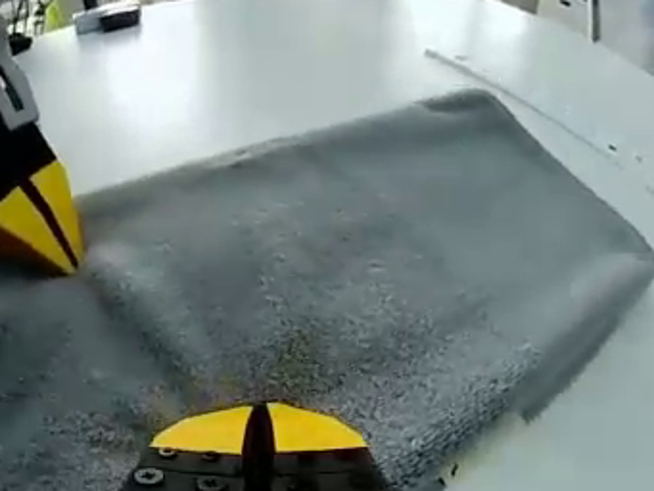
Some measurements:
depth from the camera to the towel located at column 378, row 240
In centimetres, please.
17.7 cm
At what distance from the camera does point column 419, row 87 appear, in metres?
0.335 m
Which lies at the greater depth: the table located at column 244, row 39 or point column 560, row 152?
the table located at column 244, row 39
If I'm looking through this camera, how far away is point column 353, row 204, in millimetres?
190 mm
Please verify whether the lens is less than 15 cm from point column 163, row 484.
yes
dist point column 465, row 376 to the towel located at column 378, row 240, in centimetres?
7.0 cm
